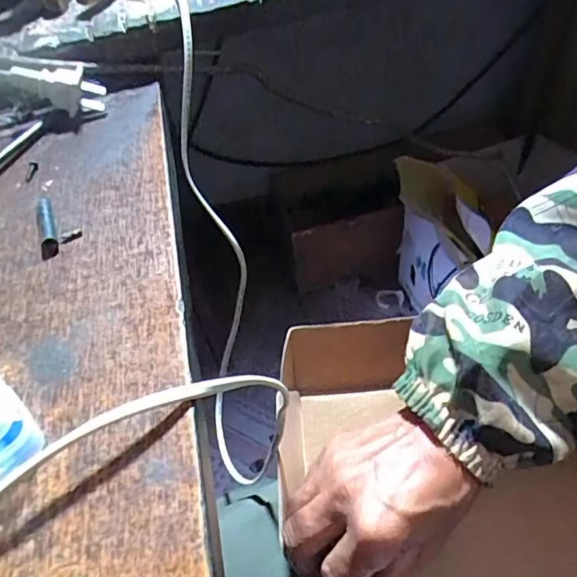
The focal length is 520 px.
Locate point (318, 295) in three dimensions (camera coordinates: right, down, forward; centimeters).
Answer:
(7.5, 1.8, 129.1)

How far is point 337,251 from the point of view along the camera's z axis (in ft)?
4.135

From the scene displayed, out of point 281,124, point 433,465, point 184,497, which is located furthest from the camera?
point 281,124

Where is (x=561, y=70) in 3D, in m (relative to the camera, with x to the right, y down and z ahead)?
(0.506, -0.405, 0.961)

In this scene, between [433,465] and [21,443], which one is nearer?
[21,443]

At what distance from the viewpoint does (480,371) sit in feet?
0.951

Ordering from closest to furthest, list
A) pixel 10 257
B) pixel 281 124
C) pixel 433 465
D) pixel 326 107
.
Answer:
pixel 10 257 → pixel 433 465 → pixel 326 107 → pixel 281 124

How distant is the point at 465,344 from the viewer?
29.9 centimetres

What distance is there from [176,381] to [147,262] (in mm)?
69

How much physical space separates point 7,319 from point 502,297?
0.268 m

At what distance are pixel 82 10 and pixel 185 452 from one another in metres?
0.330

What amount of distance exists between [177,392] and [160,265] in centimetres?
7.4

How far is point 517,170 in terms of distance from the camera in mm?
1072

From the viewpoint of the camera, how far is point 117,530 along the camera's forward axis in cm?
17.2

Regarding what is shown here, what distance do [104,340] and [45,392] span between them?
1.20 inches

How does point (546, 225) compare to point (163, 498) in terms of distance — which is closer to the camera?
point (163, 498)

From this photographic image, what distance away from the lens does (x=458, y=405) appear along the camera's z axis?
0.990ft

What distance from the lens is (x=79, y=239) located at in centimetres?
26.3

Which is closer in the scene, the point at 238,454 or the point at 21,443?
the point at 21,443

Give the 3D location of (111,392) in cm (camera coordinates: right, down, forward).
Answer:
(-7.0, 4.1, 20.5)

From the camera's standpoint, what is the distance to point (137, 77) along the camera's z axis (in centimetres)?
36.2

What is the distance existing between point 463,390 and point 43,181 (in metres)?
0.269

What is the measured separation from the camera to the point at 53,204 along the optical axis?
0.928 feet
